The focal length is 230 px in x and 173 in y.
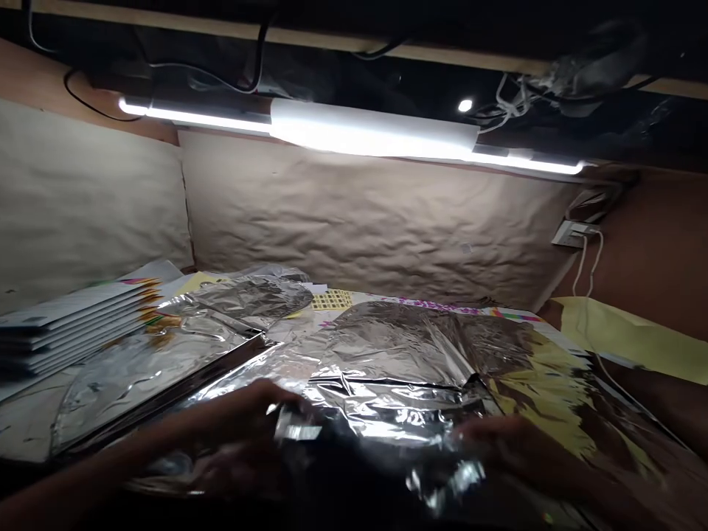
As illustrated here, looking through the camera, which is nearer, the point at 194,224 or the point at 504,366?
the point at 504,366

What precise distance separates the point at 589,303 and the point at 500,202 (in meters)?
0.394

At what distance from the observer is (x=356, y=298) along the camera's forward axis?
0.761 metres

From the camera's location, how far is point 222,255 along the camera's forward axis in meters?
0.793

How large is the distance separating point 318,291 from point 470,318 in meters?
0.500

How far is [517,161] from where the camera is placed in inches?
15.88

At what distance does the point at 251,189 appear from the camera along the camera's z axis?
26.58 inches

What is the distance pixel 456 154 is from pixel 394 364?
56.0cm

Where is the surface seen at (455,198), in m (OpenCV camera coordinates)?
(0.275, -0.238, 0.609)

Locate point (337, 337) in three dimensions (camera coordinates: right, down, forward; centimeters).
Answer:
(-3.8, 22.4, 54.6)

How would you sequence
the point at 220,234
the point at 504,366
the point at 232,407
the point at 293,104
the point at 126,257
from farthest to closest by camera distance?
the point at 220,234 → the point at 126,257 → the point at 504,366 → the point at 293,104 → the point at 232,407

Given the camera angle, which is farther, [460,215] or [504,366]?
[460,215]

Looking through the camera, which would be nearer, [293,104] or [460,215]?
[293,104]

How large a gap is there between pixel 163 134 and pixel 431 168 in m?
0.658

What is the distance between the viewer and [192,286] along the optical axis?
0.686 metres

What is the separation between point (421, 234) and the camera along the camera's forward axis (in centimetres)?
67.7

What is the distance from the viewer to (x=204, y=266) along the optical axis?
0.824 metres

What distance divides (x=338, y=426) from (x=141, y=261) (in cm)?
68.3

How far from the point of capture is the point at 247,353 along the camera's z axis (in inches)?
18.16

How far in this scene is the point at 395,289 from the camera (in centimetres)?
77.2

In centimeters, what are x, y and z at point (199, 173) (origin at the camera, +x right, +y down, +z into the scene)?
(-44.1, -34.9, 68.2)

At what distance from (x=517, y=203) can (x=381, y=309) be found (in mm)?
551

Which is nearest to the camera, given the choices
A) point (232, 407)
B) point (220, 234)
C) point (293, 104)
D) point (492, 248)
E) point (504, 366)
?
point (232, 407)
